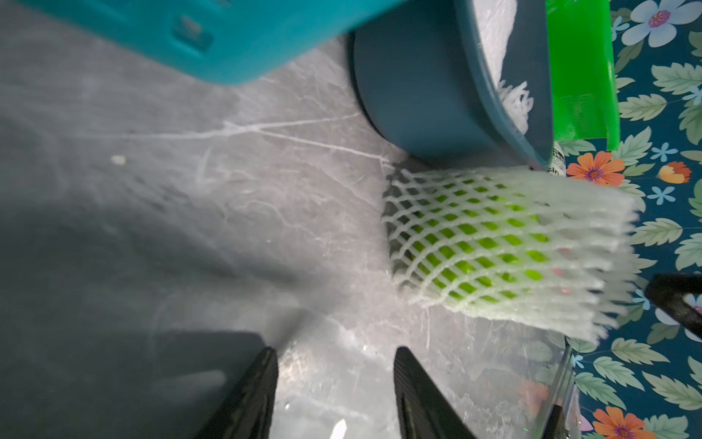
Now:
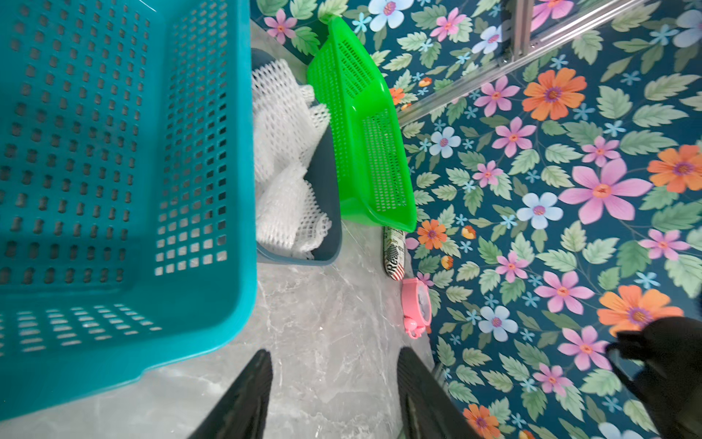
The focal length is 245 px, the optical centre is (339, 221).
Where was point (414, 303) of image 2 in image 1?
hidden
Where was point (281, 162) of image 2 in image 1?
out of view
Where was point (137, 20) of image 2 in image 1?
out of view
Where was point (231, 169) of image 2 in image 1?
out of view
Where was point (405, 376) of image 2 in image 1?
on the gripper
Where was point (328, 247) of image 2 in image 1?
[521, 135]
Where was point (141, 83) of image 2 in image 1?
out of view
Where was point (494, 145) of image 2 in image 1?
out of view
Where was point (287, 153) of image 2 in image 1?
out of view
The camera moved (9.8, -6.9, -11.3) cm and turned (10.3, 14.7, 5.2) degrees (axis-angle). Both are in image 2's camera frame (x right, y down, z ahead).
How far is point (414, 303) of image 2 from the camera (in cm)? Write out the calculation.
Match in image 1: hidden, so can't triangulate
Depth ≈ 60.6 cm
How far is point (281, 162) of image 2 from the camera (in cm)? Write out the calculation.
Match in image 1: out of view, so can't triangulate
Depth ≈ 29.8 cm
